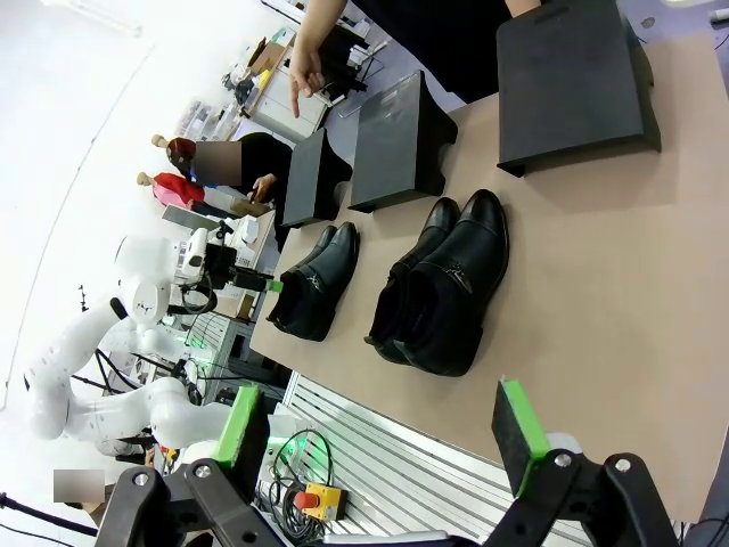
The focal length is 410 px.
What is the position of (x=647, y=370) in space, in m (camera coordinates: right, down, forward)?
(0.272, 0.086, 0.328)

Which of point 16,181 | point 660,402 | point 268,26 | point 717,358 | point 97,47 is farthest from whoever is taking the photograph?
point 268,26

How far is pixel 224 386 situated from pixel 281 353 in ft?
3.842

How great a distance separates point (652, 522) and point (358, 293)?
755 millimetres

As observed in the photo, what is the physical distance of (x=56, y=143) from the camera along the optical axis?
3772 mm

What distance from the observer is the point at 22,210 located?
3.575m

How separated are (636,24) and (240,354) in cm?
259.3

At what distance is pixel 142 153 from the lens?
4453 millimetres

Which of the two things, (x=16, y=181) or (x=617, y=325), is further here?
(x=16, y=181)

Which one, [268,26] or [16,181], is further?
[268,26]

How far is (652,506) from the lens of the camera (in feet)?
0.264

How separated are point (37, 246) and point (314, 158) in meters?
4.553

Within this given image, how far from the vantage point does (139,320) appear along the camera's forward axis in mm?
718

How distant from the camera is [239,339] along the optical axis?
2.104 meters

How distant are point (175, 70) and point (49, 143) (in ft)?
6.083

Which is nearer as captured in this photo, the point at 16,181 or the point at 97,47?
the point at 16,181

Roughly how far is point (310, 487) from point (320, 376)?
10.18 inches

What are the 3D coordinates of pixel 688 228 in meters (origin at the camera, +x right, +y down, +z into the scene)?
(0.332, -0.054, 0.331)

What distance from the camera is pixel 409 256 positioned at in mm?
583

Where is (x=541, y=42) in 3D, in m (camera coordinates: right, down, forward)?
(0.238, -0.322, 0.459)

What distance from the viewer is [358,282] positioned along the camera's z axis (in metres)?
0.839

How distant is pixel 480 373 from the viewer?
1.656 feet

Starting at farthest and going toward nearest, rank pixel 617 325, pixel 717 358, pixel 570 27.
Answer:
pixel 570 27 > pixel 617 325 > pixel 717 358
